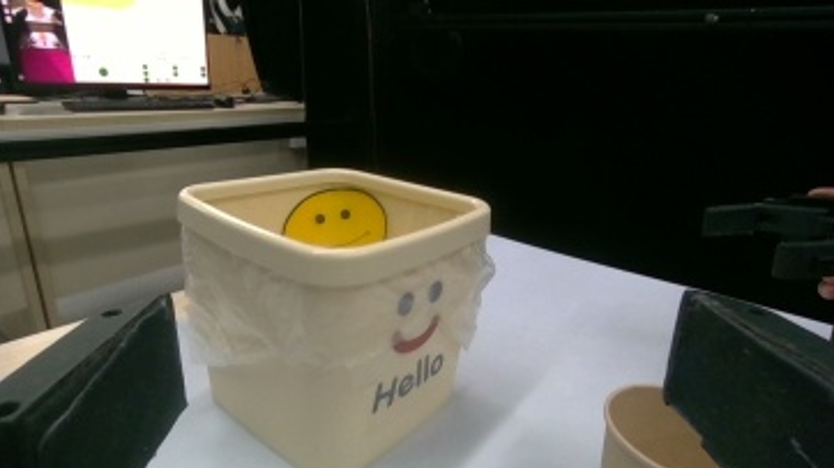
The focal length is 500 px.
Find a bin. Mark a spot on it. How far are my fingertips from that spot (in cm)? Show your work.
Where the fingertips would meet: at (418, 305), depth ≈ 11.2 cm
Bin: at (335, 321), depth ≈ 24.3 cm
Ahead = object depth - fingertip depth = 24.3 - 11.2 = 13.1 cm
Right of the fingertips ≈ -2.8 cm
Down from the fingertips ≈ 1.6 cm
Total distance = √(ahead² + right² + down²) = √(13.1² + (-2.8)² + 1.6²) = 13.5 cm
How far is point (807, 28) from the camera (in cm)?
88.4
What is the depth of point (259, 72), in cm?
216.1
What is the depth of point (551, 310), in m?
0.52
